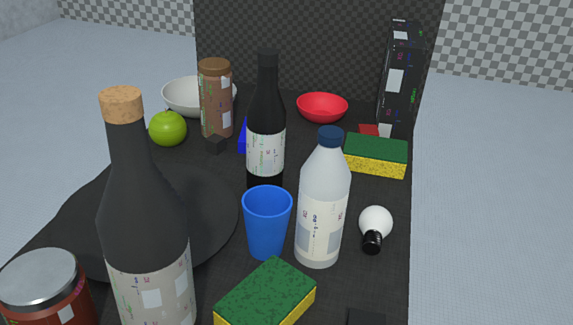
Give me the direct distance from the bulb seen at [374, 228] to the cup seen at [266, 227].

6.1 inches

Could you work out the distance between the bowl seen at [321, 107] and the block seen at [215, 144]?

11.1 inches

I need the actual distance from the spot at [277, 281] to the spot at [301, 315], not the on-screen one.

2.0 inches

